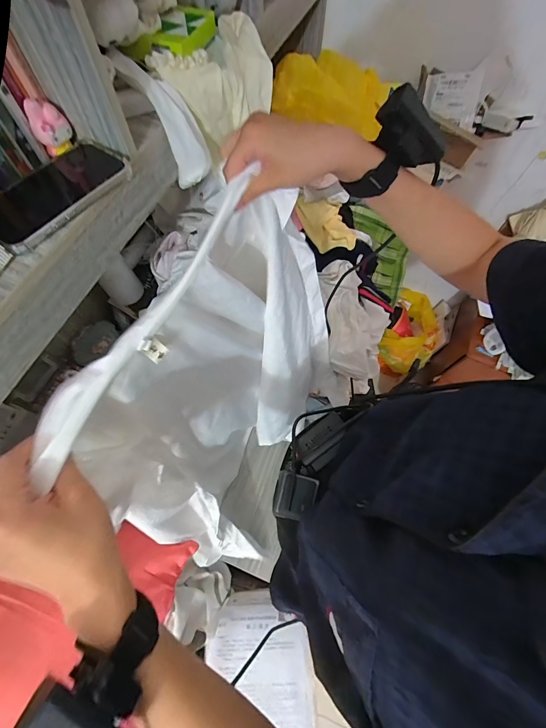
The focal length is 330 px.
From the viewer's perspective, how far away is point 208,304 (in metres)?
0.360

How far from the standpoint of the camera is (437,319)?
1694 mm

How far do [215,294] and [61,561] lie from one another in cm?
25.1

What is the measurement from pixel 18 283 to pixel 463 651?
1.395 ft

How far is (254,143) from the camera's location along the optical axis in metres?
0.290

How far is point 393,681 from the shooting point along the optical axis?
19.1 centimetres

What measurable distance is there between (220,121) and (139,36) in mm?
128

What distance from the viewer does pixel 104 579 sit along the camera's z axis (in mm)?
238

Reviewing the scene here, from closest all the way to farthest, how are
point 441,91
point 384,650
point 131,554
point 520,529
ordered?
1. point 520,529
2. point 384,650
3. point 131,554
4. point 441,91

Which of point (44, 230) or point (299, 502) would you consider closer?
point (44, 230)

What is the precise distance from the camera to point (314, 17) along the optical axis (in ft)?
2.915

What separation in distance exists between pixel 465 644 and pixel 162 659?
0.662 feet

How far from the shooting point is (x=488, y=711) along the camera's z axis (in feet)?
0.517

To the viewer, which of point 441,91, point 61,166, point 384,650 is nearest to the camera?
point 384,650

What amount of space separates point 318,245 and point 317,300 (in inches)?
11.02

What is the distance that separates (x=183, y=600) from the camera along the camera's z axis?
2.076 ft

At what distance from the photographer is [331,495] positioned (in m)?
0.359

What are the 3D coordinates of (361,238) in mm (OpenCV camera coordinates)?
(226, -320, 813)

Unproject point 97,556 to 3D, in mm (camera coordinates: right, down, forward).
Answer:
(-121, 132, 238)

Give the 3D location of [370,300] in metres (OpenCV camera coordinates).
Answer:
(0.229, -0.151, 0.760)

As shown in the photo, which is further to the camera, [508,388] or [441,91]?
[441,91]

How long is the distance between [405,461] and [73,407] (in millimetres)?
271

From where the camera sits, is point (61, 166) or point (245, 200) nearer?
point (245, 200)
